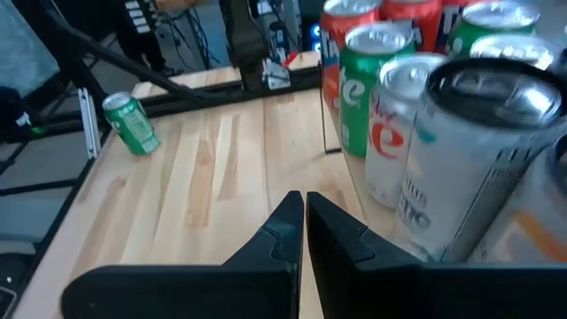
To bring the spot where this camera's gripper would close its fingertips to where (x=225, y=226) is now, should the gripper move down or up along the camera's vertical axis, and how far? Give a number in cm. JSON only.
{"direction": "down", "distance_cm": 9.0}

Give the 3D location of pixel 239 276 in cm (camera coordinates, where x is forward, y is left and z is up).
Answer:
(3.5, 0.5, -1.5)

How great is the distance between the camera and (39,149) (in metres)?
2.170

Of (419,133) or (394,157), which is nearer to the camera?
(419,133)

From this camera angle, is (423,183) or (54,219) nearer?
(423,183)

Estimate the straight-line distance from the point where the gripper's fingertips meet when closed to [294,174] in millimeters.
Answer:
394

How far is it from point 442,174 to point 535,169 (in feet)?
0.115

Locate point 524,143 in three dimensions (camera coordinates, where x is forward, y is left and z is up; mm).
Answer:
(104, -89, 5)

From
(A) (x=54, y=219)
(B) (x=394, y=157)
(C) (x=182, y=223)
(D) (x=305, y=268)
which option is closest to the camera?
(B) (x=394, y=157)

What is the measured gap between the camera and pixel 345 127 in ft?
0.951

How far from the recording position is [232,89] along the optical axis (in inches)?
27.92

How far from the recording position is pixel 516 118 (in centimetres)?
10.7

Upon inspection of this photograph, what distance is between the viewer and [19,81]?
2.367 metres

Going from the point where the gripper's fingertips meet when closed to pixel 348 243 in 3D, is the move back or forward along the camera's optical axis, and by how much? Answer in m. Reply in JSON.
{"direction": "back", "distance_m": 0.042}

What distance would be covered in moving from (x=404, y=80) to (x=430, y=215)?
9.3 centimetres

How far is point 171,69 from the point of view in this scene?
2.329 meters

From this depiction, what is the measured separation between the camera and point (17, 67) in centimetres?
234.4

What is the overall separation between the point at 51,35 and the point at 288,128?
0.483m

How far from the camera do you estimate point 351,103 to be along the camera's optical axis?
10.26 inches

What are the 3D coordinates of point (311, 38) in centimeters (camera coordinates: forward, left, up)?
(192.4, -20.0, 79.8)

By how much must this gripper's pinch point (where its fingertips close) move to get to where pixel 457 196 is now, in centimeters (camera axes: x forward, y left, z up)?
(2.3, -7.1, 0.0)

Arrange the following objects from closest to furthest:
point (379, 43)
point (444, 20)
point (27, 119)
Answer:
point (379, 43)
point (444, 20)
point (27, 119)

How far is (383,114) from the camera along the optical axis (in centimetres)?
19.7

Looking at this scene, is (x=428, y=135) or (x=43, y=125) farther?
(x=43, y=125)

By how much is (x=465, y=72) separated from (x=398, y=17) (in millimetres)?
194

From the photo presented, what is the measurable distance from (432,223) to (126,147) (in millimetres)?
644

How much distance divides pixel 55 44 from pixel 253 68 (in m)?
0.388
